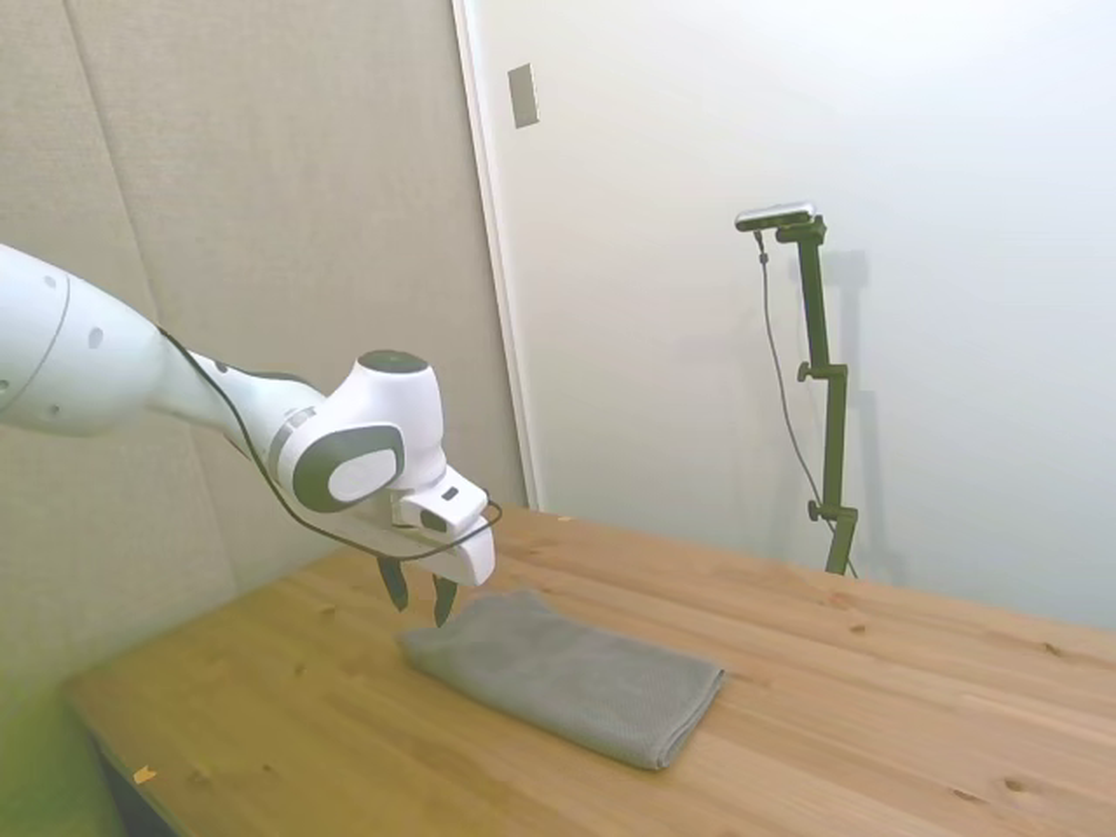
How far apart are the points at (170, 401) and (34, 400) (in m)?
0.17
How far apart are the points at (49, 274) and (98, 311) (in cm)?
3.4
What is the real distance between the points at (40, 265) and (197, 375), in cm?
18.5
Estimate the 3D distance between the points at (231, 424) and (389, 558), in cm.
24.8
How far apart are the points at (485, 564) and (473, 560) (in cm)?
2.3
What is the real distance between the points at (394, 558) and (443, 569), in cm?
8.2
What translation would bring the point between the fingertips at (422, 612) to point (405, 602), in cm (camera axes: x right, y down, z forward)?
-2.3, -1.1, 0.6
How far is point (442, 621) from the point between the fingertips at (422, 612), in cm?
3.8
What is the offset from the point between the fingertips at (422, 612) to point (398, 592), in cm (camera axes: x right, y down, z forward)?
-2.7, -2.9, -1.4
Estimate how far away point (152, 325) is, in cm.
49.3
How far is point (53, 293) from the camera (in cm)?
42.9
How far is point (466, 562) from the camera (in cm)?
73.3
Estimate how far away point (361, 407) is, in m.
0.64
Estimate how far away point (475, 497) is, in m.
0.73
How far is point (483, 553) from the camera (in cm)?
73.7
